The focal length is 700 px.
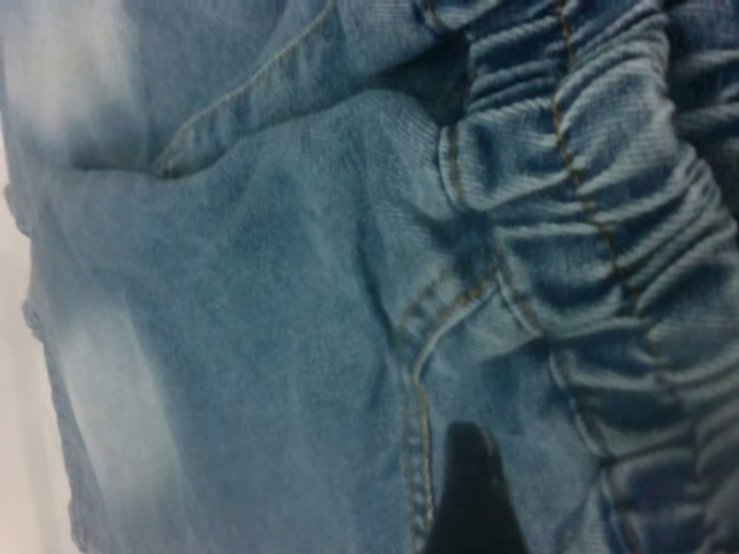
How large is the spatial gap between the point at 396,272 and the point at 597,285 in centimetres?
4.9

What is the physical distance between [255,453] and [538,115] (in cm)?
18.2

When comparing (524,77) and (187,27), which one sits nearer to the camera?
(524,77)

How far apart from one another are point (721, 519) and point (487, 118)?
0.260ft

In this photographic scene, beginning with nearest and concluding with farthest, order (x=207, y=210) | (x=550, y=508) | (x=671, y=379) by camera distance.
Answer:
(x=671, y=379), (x=550, y=508), (x=207, y=210)

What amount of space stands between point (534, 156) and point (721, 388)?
47 mm

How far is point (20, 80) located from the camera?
399 millimetres

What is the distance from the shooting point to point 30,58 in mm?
381

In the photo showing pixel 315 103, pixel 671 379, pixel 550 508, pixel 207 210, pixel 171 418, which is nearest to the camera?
pixel 671 379

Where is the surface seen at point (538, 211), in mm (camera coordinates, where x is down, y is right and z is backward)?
(-12, 30, -120)

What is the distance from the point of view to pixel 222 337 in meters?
0.26

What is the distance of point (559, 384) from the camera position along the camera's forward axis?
13.0 centimetres

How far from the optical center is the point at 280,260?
0.21 m

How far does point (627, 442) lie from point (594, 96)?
0.195ft

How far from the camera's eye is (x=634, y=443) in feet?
0.40

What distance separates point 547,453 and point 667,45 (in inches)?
3.04

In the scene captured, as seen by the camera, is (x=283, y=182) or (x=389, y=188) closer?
(x=389, y=188)

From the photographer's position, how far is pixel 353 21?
155 millimetres

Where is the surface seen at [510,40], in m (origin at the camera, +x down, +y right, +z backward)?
(-0.043, 0.026, -0.126)

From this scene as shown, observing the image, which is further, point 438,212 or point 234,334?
point 234,334

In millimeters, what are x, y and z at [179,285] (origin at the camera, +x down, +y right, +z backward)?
(1, -69, -264)

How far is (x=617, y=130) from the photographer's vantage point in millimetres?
107

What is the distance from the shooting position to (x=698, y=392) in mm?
113
